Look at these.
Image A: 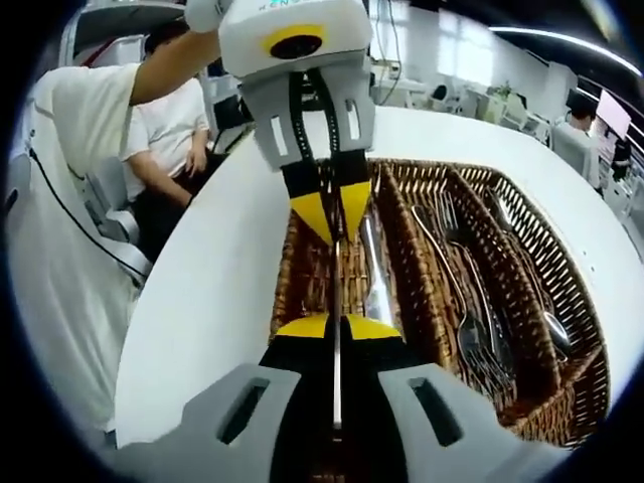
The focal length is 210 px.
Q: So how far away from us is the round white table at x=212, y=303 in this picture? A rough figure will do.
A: Approximately 176 mm.
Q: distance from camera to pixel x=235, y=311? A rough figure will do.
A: Approximately 178 mm.
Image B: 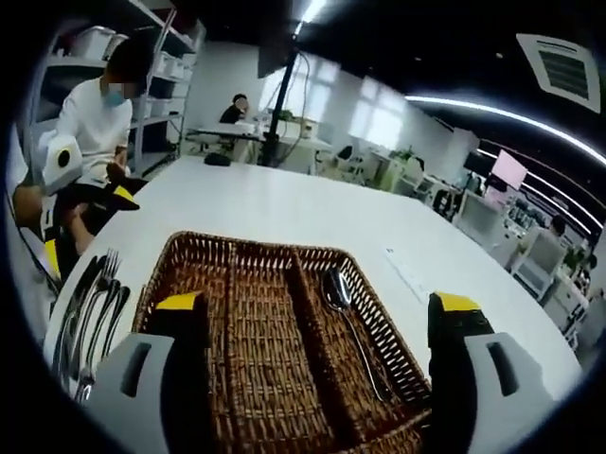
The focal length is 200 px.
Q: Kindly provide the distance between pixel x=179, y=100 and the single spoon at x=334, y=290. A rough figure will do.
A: Approximately 3723 mm.
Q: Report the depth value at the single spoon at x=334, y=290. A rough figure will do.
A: Approximately 248 mm.
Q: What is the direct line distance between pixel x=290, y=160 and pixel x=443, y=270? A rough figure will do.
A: Approximately 2869 mm.
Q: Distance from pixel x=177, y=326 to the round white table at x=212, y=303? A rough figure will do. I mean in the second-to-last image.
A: Approximately 45 mm.
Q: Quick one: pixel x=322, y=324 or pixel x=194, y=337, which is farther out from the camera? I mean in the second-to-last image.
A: Pixel x=194, y=337.
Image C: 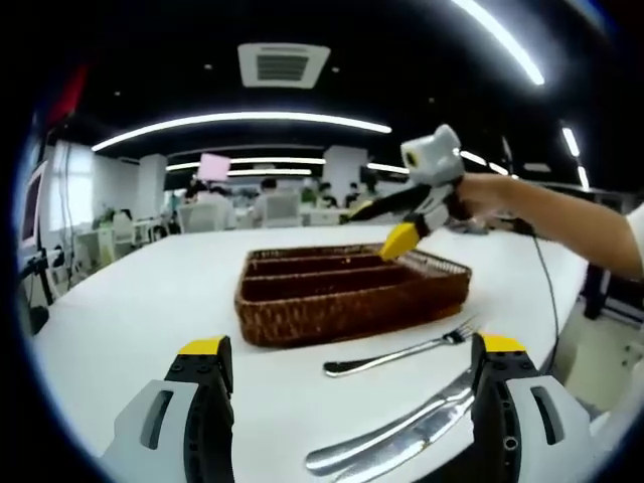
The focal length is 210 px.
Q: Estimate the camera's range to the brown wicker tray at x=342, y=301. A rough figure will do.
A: Approximately 225 mm.
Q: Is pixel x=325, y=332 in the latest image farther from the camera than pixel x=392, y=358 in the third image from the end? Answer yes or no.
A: Yes.
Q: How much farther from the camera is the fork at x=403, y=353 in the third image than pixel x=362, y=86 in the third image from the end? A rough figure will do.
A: 99 mm.
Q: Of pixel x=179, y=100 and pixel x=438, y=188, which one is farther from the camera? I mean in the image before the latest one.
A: Pixel x=438, y=188.
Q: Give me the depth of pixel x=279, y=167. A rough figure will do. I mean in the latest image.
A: Approximately 4015 mm.
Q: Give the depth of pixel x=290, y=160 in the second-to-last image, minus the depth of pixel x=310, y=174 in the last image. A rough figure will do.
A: -1111 mm.
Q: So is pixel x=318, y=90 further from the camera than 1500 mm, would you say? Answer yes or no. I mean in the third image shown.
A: Yes.
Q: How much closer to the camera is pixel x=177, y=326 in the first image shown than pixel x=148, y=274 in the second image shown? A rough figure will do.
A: 45 mm.
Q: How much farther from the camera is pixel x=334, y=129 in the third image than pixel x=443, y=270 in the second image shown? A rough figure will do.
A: 3501 mm.
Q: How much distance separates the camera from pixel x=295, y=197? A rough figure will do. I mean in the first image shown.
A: Approximately 129 mm.
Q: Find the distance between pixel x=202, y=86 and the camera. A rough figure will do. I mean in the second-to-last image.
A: Approximately 2844 mm.
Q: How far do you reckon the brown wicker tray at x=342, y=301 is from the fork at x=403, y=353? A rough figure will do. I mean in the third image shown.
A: Approximately 86 mm.
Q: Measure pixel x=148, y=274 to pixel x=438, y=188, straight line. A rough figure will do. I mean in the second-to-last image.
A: Approximately 4060 mm.
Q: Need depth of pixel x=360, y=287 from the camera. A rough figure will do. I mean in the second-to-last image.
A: Approximately 250 mm.
